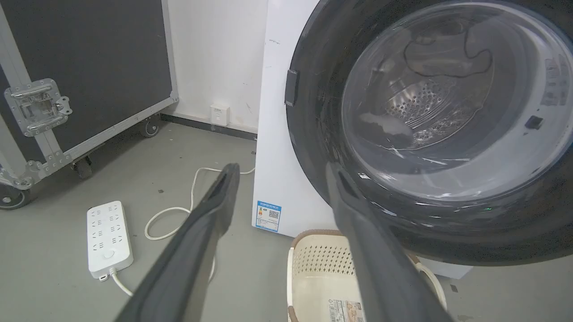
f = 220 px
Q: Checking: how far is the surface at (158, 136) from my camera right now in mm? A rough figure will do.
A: 1127 millimetres
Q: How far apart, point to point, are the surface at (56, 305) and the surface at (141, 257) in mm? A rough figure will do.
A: 192 millimetres
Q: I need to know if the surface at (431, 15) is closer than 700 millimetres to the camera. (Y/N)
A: Y
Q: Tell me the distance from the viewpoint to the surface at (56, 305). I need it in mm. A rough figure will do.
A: 463 millimetres
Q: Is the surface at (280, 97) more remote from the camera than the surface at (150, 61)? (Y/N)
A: N
